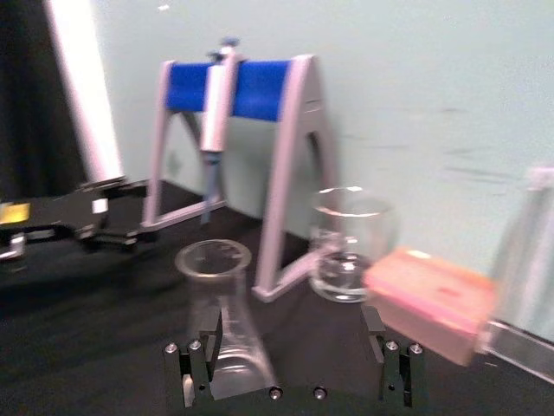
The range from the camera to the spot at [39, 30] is 84.4 centimeters.
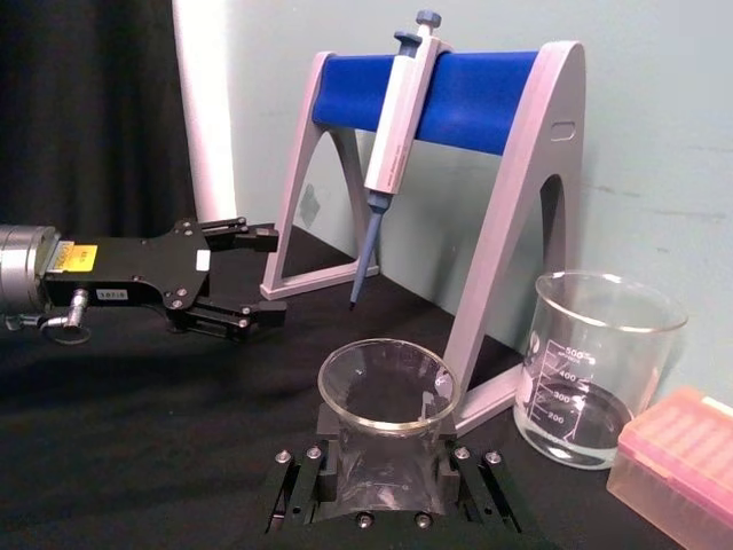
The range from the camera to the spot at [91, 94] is 82.4 centimeters.
